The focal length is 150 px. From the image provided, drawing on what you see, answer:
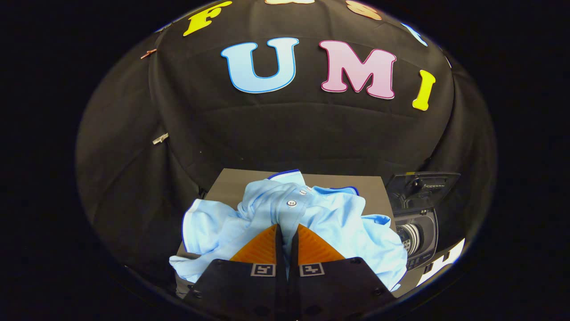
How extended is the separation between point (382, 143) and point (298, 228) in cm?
81.3

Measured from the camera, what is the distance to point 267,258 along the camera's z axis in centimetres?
8.0

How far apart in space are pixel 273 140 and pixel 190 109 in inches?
21.03

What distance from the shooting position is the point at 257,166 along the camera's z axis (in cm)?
89.6

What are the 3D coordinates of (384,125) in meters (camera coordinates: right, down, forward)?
(0.508, -0.249, 0.620)

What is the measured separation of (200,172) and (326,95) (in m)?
1.024

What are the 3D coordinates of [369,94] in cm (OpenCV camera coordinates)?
(37.7, -38.3, 51.6)

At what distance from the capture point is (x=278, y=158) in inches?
32.87

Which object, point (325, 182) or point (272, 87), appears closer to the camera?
point (325, 182)

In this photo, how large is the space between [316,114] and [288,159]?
0.338m

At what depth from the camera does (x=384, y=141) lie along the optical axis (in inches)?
27.27

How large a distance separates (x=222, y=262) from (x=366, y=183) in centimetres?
29.8

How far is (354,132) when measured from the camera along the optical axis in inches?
26.66

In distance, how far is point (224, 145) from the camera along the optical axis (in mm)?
802

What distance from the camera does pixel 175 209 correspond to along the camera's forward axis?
87.0 cm

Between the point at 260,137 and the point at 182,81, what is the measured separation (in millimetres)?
606

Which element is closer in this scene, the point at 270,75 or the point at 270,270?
the point at 270,270

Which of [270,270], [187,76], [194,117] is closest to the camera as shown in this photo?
[270,270]

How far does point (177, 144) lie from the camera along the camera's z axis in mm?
777

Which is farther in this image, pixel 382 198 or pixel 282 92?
pixel 282 92

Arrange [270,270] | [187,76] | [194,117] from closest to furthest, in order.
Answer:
[270,270], [187,76], [194,117]

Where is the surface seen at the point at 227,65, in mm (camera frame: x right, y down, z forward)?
(-271, -523, 461)

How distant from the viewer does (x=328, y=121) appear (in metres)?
0.652
